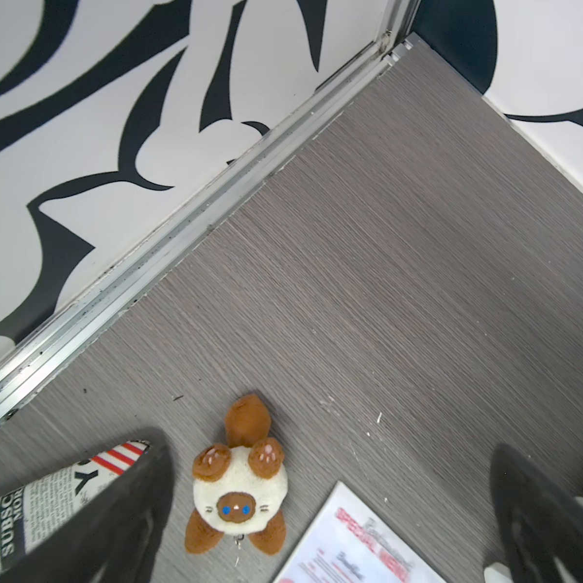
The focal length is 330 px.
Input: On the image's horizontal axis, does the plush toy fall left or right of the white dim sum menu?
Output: left
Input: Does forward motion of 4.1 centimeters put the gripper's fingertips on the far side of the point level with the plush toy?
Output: no
